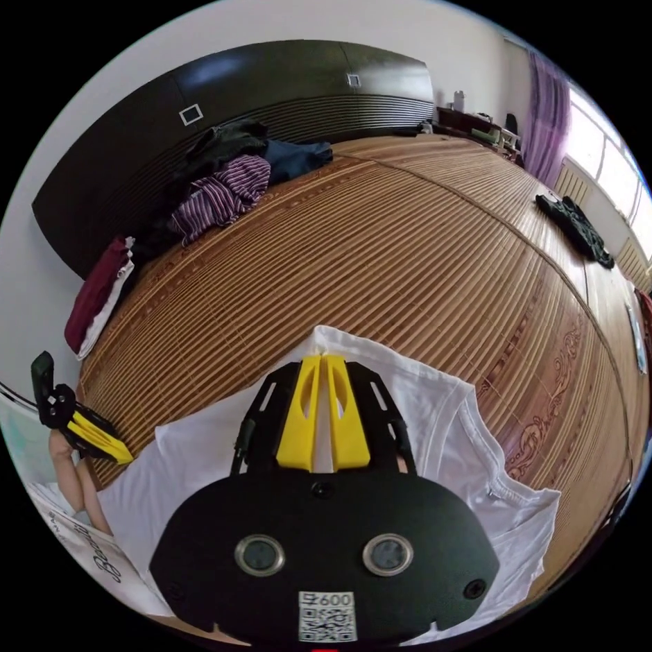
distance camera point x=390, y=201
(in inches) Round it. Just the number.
15
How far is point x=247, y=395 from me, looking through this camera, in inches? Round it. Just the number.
9
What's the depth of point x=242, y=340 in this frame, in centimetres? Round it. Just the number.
29
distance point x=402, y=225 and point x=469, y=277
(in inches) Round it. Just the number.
6
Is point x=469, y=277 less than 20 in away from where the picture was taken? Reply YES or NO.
YES.
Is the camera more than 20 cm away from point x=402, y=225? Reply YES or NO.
YES.
